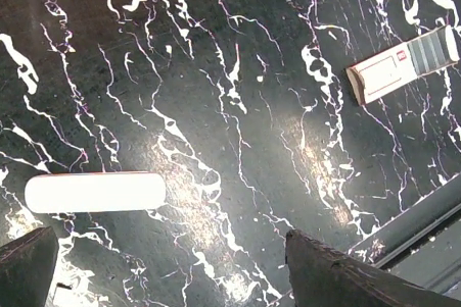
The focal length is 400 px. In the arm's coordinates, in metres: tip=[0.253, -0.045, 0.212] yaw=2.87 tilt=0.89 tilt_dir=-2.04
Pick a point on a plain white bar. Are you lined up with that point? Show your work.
Plain white bar: pixel (116, 191)
Going straight down, the gripper lands at: (121, 212)
Gap right in the picture ≈ -0.004 m
Gap up in the picture ≈ 0.015 m
Picture right, in the arm's axes = (cos(yaw), sin(yaw)) = (cos(2.87), sin(2.87)) = (-0.963, 0.268)
Picture up, in the arm's axes = (-sin(yaw), cos(yaw)) = (-0.268, -0.963)
Move = gap right × picture right + gap up × picture up = -0.004 × (-0.963, 0.268) + 0.015 × (-0.268, -0.963) = (0.000, -0.016) m
Goal = tip + move = (0.253, -0.045) + (0.000, -0.016) = (0.253, -0.061) m
Length of the move = √(0.000² + (-0.016)²) = 0.016 m
Lined up (within 0.02 m)? 0.016 < 0.02, so yes
